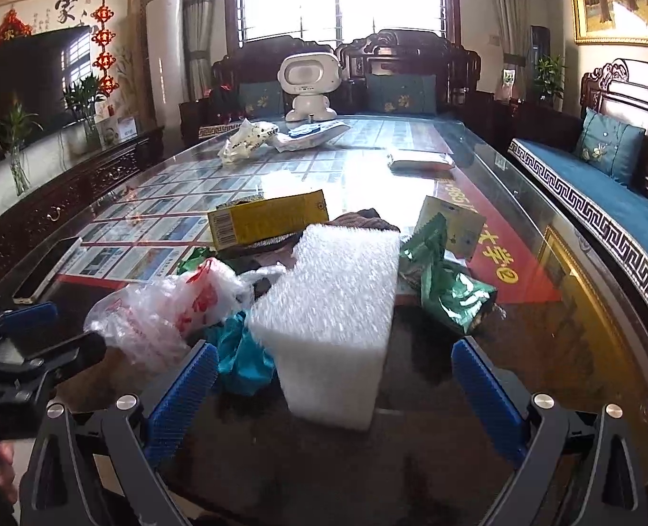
am i right that the point at (371, 153) is further from camera than the foam block at (335, 311)
Options: Yes | No
-> Yes
Distance of the point at (371, 153) relative to the foam block at (335, 311)?
Options: 126.1 in | 22.6 in | 40.1 in | 71.1 in
-> 22.6 in
Let me know the depth of the point at (110, 264).
Options: 2.5 in | 5.5 in | 12.1 in | 1.1 in
-> 12.1 in
Estimate the camera's range to the point at (404, 440).
Options: 5.5 in | 39.0 in | 20.4 in | 10.6 in
-> 5.5 in
